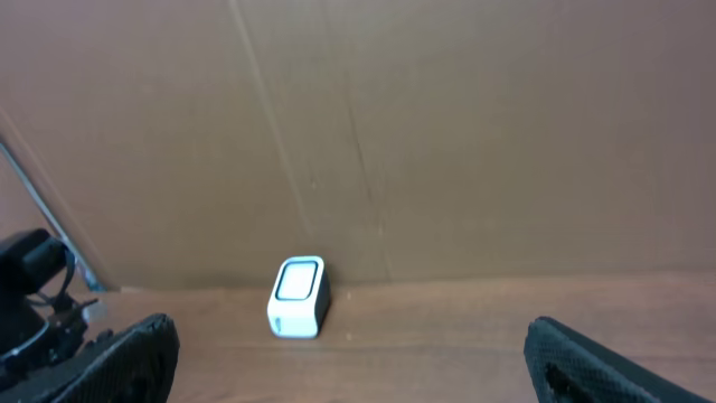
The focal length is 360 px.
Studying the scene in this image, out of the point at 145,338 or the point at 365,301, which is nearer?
the point at 145,338

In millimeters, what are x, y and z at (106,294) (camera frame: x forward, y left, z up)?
(938, 646, -247)

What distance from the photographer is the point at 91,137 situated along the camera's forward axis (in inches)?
29.06

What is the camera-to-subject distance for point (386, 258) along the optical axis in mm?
697

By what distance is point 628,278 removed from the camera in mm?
578

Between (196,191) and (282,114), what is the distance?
0.27m

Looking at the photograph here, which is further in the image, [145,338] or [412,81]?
[412,81]

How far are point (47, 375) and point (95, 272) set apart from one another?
1117 millimetres

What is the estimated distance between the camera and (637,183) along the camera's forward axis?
52.5 cm

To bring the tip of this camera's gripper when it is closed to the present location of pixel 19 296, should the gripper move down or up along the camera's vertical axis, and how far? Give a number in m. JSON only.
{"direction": "down", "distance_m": 0.079}

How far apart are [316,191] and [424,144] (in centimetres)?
21.4

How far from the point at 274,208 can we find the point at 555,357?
0.66 m

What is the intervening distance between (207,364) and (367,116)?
50.2 cm

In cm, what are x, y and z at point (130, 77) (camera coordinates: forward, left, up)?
(64.7, 40.3, 22.0)

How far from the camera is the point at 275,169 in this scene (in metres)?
0.66

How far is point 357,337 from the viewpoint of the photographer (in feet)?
1.98

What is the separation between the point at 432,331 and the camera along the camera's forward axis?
0.58 m

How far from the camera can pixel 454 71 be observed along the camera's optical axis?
51.2cm

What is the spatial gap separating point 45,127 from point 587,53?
1.00 metres

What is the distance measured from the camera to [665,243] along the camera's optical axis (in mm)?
556

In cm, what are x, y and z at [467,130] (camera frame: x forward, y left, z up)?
(54.8, -17.0, 10.5)

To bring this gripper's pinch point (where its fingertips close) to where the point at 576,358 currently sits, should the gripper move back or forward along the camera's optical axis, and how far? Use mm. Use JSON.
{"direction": "back", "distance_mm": 21}

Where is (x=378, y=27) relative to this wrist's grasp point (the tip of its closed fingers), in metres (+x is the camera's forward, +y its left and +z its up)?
(0.413, -0.034, 0.277)

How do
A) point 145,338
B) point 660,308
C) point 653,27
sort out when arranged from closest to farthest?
point 145,338, point 653,27, point 660,308

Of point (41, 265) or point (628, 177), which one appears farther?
point (628, 177)

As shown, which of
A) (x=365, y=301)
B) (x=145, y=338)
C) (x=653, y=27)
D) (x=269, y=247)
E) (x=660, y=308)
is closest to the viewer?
(x=145, y=338)

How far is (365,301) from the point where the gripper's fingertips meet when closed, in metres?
0.60
